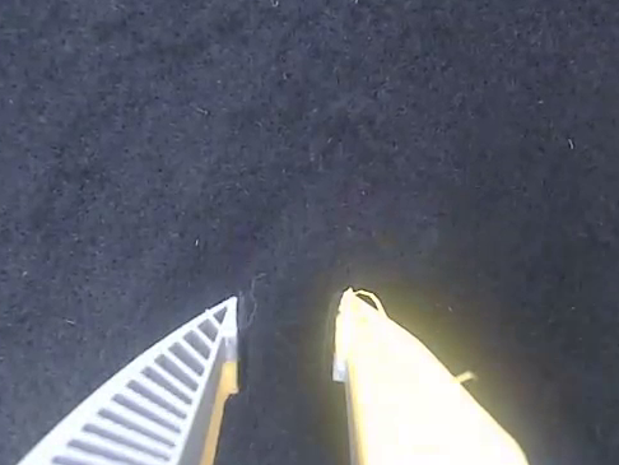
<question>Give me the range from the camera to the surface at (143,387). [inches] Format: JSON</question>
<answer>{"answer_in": 4.0}</answer>
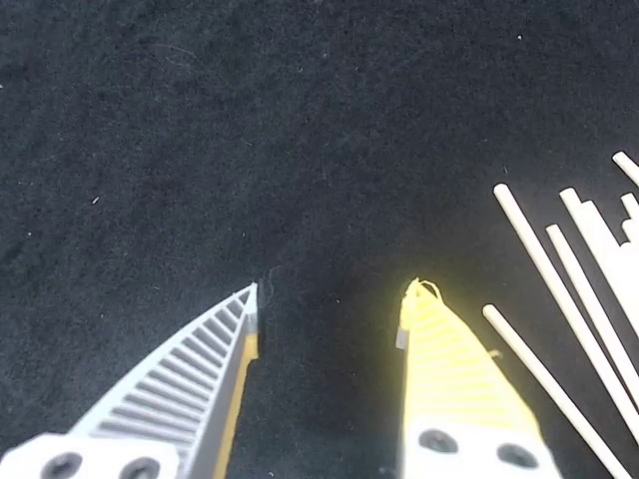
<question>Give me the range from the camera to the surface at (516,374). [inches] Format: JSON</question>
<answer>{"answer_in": 7.3}</answer>
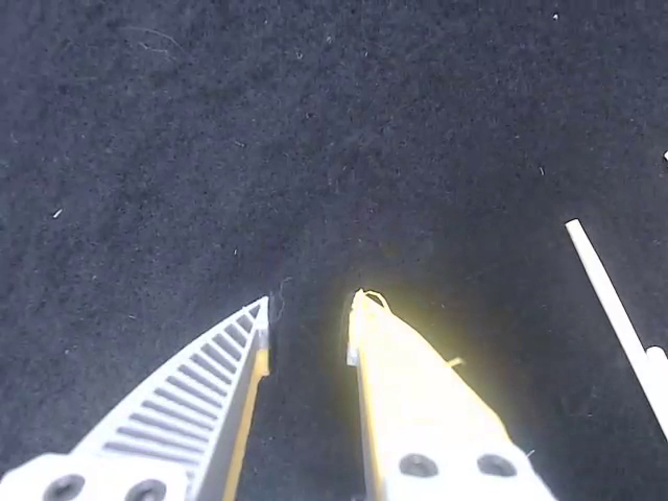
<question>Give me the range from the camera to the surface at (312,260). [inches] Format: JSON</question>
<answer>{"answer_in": 6.2}</answer>
